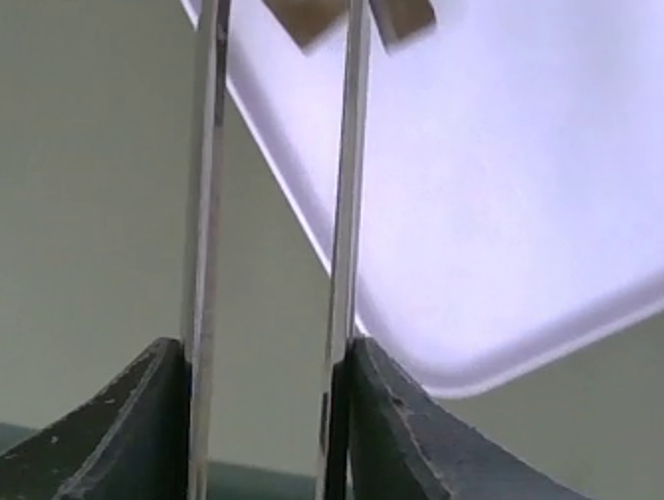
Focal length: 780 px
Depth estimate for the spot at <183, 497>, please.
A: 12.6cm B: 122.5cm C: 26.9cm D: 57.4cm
A
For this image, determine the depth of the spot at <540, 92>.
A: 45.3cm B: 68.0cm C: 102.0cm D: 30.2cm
D
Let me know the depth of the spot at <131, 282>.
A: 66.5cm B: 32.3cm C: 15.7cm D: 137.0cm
B
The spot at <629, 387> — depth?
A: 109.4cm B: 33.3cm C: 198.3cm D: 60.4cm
B
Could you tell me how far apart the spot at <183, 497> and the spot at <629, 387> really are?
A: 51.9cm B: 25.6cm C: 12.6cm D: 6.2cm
B
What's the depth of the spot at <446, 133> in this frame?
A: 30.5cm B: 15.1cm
A
